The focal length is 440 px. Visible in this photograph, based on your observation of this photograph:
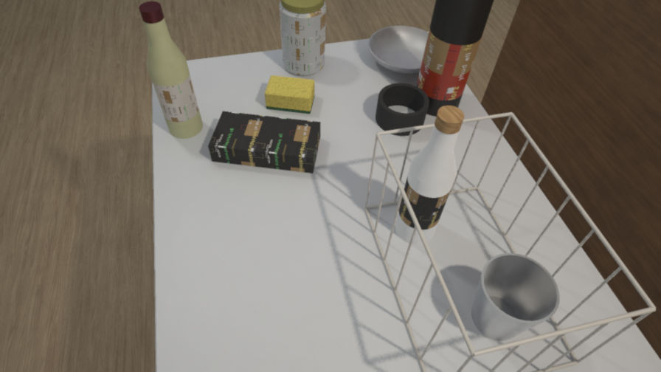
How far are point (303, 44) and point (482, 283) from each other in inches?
21.69

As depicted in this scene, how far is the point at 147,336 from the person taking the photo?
4.634 ft

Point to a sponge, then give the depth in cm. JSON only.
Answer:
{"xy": [290, 94], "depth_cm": 81.1}

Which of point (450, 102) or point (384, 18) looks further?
point (384, 18)

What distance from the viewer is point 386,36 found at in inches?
38.29

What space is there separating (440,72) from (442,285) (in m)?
0.451

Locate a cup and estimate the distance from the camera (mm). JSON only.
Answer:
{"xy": [513, 296], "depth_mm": 594}

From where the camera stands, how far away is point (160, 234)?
2.168ft

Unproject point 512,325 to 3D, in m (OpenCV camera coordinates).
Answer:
(0.210, 0.160, 0.513)

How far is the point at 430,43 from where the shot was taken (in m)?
0.756

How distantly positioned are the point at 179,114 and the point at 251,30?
1.943 metres

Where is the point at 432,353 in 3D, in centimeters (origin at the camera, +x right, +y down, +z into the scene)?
(12.9, 21.2, 56.4)

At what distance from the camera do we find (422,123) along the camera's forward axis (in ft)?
2.656

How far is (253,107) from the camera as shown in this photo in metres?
0.845

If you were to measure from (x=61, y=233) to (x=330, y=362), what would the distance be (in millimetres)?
1474

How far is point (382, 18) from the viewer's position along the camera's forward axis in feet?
8.677

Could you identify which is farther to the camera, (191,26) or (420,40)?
(191,26)

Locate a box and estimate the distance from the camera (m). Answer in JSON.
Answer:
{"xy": [265, 142], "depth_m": 0.733}

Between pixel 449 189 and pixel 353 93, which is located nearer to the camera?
pixel 449 189

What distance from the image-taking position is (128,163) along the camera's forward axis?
73.49 inches
